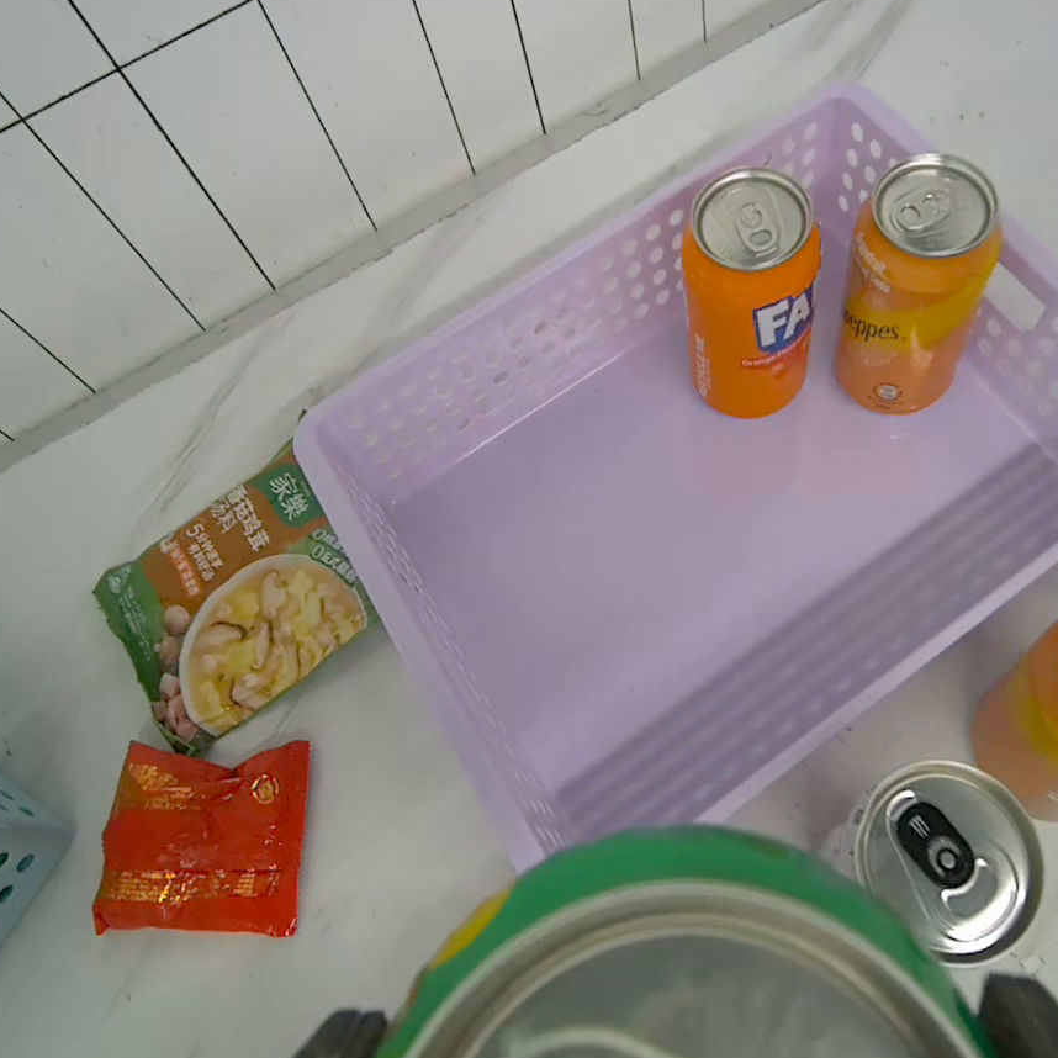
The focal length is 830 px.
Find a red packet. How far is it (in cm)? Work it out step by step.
Pixel: (204, 832)
Endpoints: (103, 835), (302, 839)
Apparent size = sqrt((302 - 103)**2 + (839 - 835)**2) = 199 px
Physical size ~ 9.3 cm
Distance from the camera = focal length * physical size / apparent size = 830 * 9.3 / 199 = 38.8 cm
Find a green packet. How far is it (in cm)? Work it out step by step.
Pixel: (237, 602)
Endpoints: (182, 527), (294, 685)
Apparent size = sqrt((294 - 182)**2 + (685 - 527)**2) = 194 px
Physical size ~ 10.7 cm
Distance from the camera = focal length * physical size / apparent size = 830 * 10.7 / 194 = 45.8 cm
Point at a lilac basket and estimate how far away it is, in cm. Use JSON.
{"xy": [655, 581], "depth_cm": 42.2}
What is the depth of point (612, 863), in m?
0.078
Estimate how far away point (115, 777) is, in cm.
41.9
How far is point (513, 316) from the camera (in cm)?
41.4
